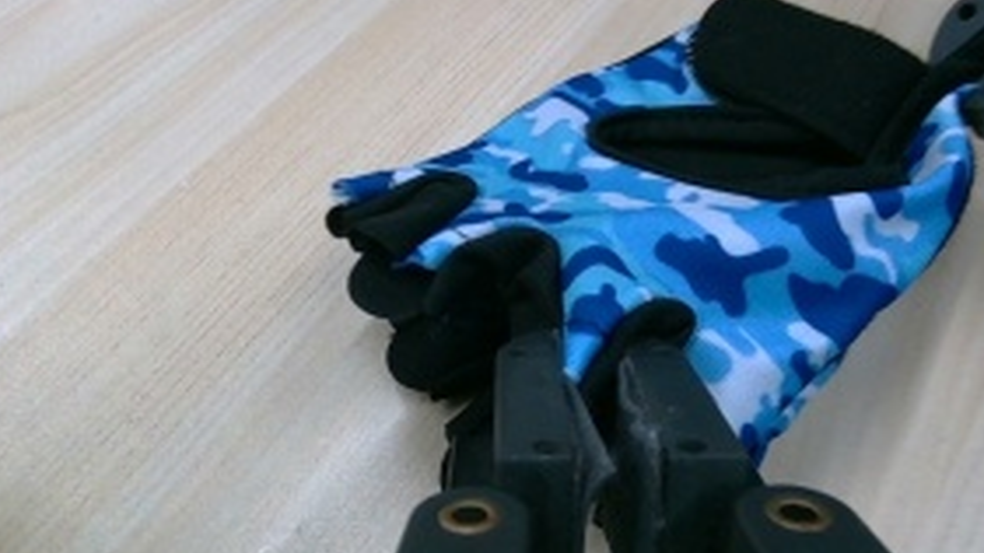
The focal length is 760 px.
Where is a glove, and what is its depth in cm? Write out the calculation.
Location: (709, 201)
Edges: (413, 384), (960, 123)
Size in pixels = sqrt((960 - 413)^2 + (384 - 123)^2) = 606 px
True size ≈ 10.5 cm
Depth = focal length * true size / size in pixels = 760 * 10.5 / 606 = 13.2 cm
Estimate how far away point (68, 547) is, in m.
0.132
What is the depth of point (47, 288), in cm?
16.1
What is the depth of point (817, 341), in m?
0.116
